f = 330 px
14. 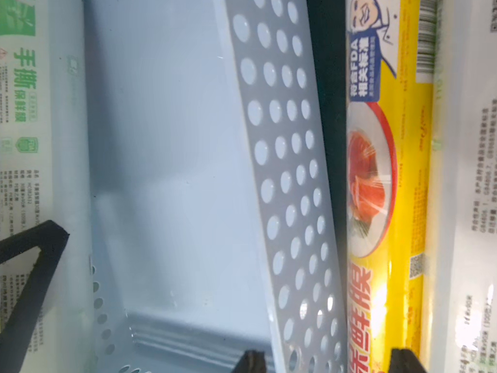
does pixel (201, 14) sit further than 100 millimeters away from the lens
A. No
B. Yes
B

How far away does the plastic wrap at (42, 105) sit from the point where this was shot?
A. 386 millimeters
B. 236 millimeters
B

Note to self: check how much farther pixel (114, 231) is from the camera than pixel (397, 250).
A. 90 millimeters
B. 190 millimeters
B

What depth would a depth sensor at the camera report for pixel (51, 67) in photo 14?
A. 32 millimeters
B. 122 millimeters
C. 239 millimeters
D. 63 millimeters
C

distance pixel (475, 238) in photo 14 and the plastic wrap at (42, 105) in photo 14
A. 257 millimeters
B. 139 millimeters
A

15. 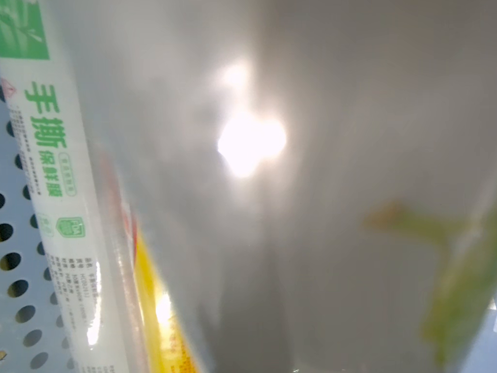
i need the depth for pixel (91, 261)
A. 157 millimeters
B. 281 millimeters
A

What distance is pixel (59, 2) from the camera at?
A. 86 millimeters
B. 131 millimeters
B

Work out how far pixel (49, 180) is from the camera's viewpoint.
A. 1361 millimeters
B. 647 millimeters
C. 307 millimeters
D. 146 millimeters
D

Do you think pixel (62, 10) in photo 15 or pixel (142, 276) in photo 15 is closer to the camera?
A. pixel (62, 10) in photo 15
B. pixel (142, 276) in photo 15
A

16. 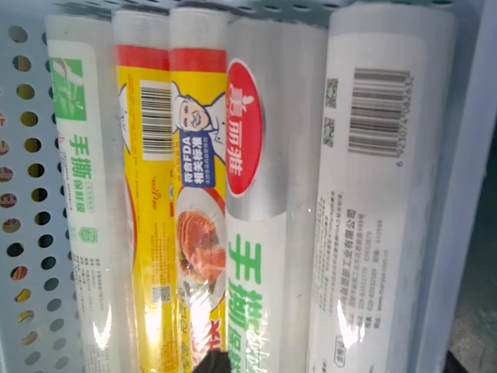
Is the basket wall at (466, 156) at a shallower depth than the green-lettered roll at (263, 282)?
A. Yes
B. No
A

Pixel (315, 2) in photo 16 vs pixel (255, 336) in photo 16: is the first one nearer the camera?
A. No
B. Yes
B

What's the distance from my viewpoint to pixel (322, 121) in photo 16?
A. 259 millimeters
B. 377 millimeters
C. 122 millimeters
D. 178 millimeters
C

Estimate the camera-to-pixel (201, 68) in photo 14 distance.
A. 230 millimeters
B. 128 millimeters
A

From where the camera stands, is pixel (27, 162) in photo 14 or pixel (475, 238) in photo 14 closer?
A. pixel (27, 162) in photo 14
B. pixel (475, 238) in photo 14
B

